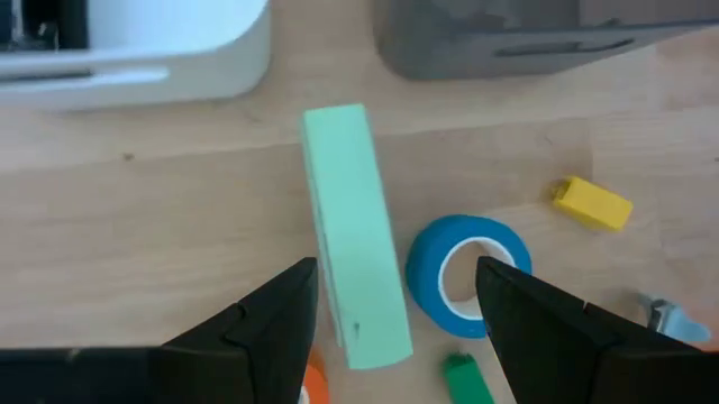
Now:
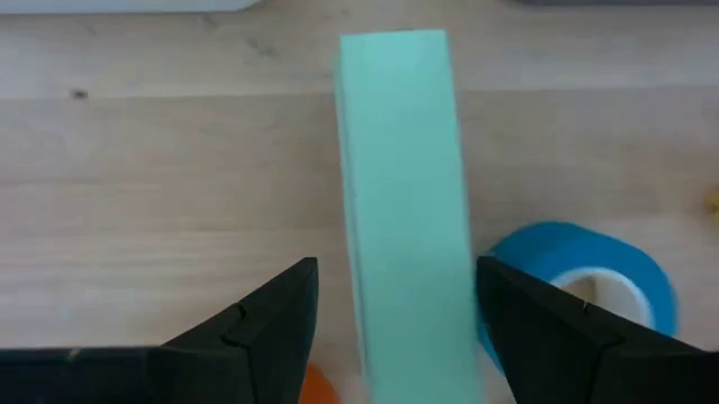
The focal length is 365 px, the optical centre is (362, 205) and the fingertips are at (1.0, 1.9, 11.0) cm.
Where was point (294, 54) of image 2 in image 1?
[273, 120]
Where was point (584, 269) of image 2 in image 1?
[471, 238]
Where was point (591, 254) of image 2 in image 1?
[475, 229]
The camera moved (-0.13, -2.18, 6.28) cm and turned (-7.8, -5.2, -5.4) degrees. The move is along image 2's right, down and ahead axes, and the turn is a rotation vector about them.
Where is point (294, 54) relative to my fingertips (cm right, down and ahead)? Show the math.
In image 1: (273, 120)
Lens distortion: small
Without the rotation = (273, 120) rotated by (7.8, 5.2, 5.4) degrees = (315, 61)
Parallax in x = 315 - 294 = 21 px
Pixels from centre = 315 - 362 = -47 px
Depth = (focal length * move right - pixels from centre * move ahead) / parallax = (365 * (-0.13) - (-47) * 6.28) / 21 = (-47.45 - (-295.16)) / 21 = 247.71 / 21 = 11.8 cm
Right of the camera = (x - centre x) * depth / focal length = (294 - 362) * 11.8 / 365 = -2.2 cm
Down from the camera = (y - centre y) * depth / focal length = (54 - 205) * 11.8 / 365 = -4.9 cm
Offset = (right, down, depth) - fingertips = (-2.2, -4.9, 11.8) - (1.0, 1.9, 11.0) = (-3.2, -6.8, 0.8) cm
Would the fingertips close on that exact spot? no
